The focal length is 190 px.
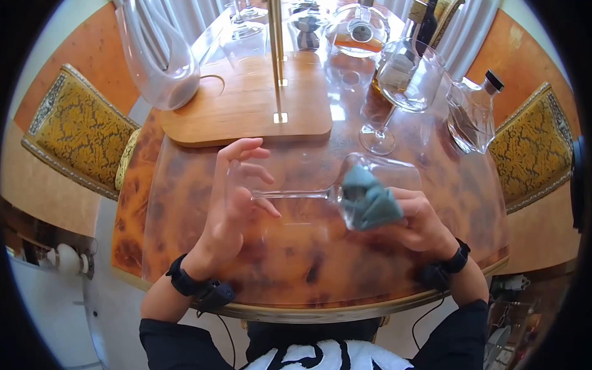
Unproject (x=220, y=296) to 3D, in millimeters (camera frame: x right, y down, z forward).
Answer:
(-103, 153, 217)

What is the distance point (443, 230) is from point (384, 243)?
0.334 feet

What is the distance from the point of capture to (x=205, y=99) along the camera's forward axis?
36.9 cm

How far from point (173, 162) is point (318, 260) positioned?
0.34 meters

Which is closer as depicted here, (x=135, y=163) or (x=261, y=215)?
(x=261, y=215)

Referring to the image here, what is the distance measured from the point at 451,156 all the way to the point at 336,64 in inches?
15.73

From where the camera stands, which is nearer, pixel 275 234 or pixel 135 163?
pixel 275 234

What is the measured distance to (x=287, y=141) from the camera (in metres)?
0.34

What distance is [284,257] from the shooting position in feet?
0.92

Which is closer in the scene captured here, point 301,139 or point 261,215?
point 261,215

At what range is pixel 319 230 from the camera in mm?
293

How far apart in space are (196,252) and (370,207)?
0.21m

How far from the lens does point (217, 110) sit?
0.35 metres

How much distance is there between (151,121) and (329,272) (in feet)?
1.80

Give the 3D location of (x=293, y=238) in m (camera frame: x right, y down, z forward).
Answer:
(-0.004, 0.084, 0.292)

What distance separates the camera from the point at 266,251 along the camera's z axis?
0.937ft

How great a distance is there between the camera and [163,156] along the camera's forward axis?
0.35 meters

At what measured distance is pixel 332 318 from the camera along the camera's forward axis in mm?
341

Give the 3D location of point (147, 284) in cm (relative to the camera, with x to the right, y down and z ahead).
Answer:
(-28.2, 19.1, 24.7)

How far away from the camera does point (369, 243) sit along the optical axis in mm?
278

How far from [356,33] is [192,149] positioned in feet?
1.64
